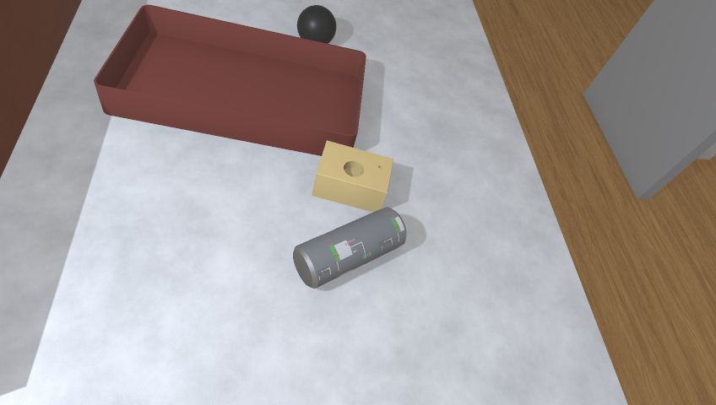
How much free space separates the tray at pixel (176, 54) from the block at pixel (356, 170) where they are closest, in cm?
~1.3 cm
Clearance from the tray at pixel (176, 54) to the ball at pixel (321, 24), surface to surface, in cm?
~3.2 cm
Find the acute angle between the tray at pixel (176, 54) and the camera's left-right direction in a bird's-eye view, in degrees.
~5°
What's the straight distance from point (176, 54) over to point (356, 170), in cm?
~35.5 cm
